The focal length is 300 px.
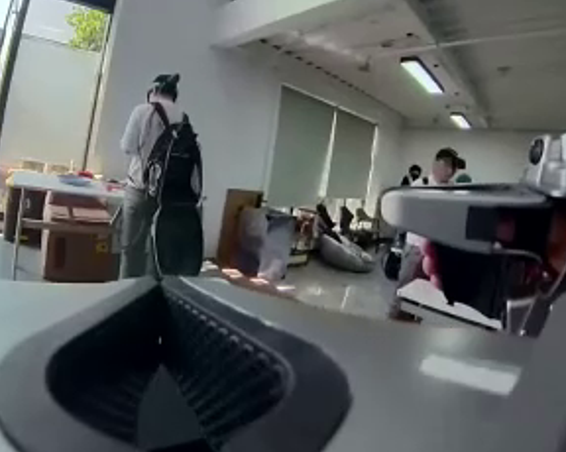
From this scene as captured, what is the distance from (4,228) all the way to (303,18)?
3416 millimetres

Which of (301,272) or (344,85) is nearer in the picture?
(301,272)

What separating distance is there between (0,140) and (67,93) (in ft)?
2.802

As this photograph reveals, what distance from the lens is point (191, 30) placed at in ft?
9.073

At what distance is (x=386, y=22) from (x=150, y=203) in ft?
9.514

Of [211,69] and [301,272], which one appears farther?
[301,272]

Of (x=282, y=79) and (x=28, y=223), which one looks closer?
(x=28, y=223)

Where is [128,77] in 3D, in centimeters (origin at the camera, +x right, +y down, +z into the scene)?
(-147.7, -145.8, 241.1)

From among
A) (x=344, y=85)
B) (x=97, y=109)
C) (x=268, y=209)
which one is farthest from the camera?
(x=344, y=85)

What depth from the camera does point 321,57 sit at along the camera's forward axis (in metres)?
3.932

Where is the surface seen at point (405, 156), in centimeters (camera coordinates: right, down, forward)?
(273.7, -138.2, 671.5)

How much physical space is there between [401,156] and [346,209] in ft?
6.523

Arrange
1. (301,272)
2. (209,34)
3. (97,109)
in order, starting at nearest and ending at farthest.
1. (97,109)
2. (209,34)
3. (301,272)

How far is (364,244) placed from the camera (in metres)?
6.286

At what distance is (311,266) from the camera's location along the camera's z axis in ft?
15.669

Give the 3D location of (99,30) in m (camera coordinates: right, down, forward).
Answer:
(-1.812, -2.016, 2.203)

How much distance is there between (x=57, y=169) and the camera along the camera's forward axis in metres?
2.356

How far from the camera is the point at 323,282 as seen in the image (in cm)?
418.3

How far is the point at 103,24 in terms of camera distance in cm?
221.0

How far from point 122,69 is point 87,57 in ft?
1.470

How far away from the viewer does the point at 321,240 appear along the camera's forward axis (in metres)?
5.223

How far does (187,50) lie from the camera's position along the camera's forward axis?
2.804 metres

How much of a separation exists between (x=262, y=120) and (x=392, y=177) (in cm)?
405.8
